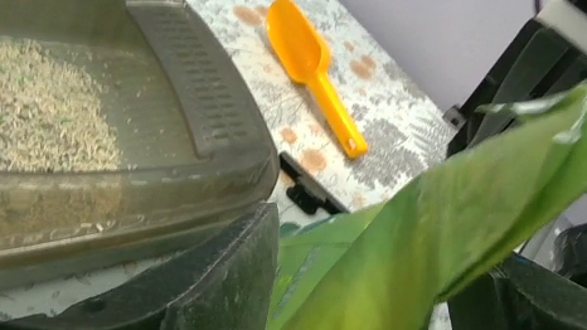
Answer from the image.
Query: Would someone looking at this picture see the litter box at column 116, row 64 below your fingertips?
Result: No.
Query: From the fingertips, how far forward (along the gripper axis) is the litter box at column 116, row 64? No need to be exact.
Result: 28 cm.
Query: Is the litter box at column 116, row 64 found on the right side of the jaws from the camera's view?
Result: No.
